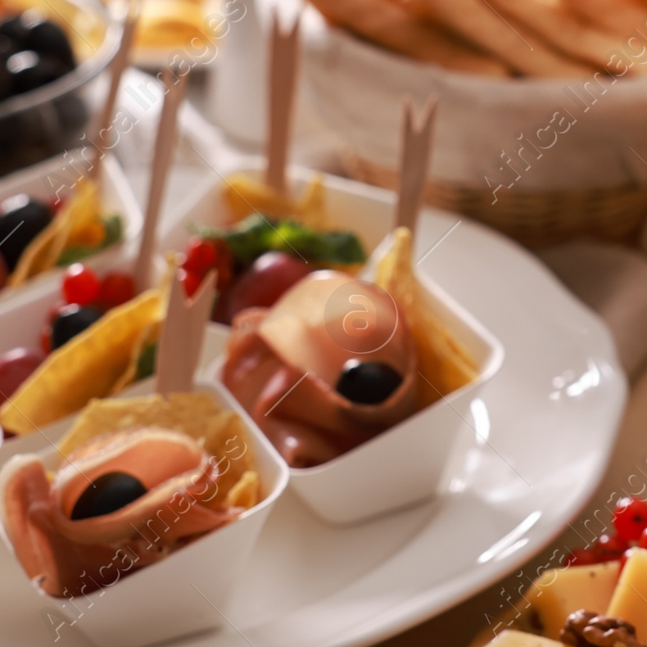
[request] open gripper how much for the white serving dish at (416, 435), in mm? Use a full sentence.
[reply] The white serving dish at (416, 435) is approximately 63 millimeters in width.
[request] How much is the width of the wooden skewer at (159, 172), in mm? Tell me briefly.
[reply] For the wooden skewer at (159, 172), the width is 5 millimeters.
[request] What depth does the camera see the wooden skewer at (159, 172) at, in mm? Use a full sentence.
[reply] Looking through the camera, the wooden skewer at (159, 172) is about 840 millimeters away.
[request] Give me a length estimate for the white serving dish at (416, 435). [mm] Use a full sentence.
[reply] In the real world, the longest dimension of the white serving dish at (416, 435) is about 94 millimeters.
